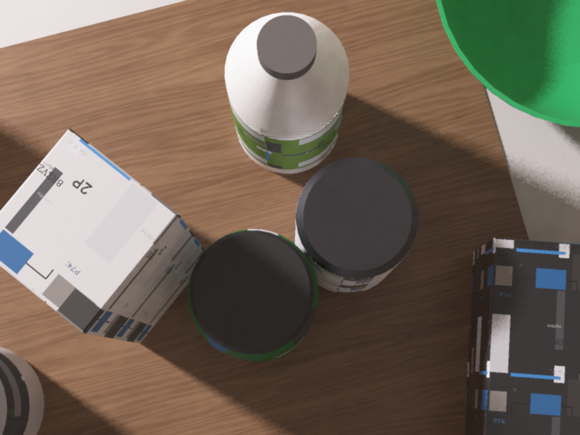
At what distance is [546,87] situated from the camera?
722mm

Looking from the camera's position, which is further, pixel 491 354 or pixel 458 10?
pixel 458 10

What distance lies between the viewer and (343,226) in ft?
1.964

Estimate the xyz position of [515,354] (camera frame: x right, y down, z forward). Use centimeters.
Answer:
(12.7, 7.7, 63.4)

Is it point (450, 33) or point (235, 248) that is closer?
point (235, 248)

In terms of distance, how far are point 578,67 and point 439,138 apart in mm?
101

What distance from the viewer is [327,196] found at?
0.601 m

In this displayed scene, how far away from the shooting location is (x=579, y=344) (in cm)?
63.4

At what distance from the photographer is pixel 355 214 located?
59.9 centimetres

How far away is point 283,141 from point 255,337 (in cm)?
11.6

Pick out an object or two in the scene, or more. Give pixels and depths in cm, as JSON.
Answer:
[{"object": "can", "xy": [355, 223], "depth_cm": 59.9}, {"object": "jar", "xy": [253, 295], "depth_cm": 57.6}]

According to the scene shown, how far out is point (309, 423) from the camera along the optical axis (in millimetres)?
705

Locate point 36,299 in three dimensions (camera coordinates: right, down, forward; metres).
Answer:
(-0.162, 0.052, 0.716)

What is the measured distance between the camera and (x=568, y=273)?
64.0 cm

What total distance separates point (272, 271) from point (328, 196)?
0.054m

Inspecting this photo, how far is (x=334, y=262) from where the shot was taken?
596 mm

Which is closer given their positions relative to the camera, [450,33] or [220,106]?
[450,33]

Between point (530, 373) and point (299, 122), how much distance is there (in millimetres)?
193
